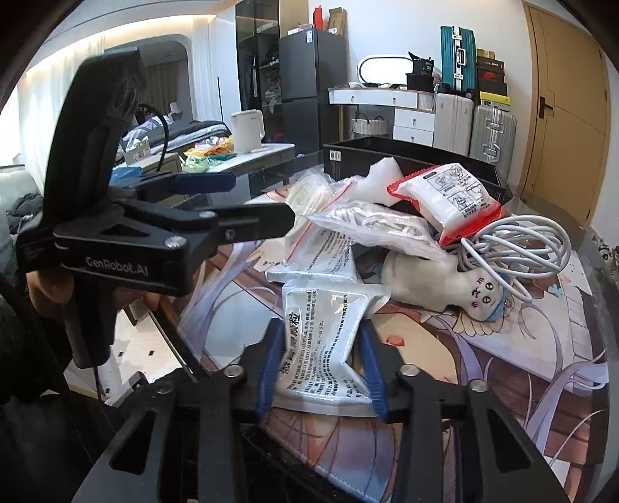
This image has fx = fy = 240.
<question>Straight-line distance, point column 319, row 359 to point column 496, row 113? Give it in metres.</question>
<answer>1.955 m</answer>
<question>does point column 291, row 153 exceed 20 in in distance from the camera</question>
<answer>yep</answer>
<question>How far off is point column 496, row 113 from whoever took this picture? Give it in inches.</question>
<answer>42.2 in</answer>
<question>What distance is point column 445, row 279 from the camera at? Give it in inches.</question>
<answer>5.2 in</answer>
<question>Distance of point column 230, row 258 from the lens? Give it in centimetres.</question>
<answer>19.6 cm</answer>
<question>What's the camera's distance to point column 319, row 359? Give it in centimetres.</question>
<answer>11.0 cm</answer>
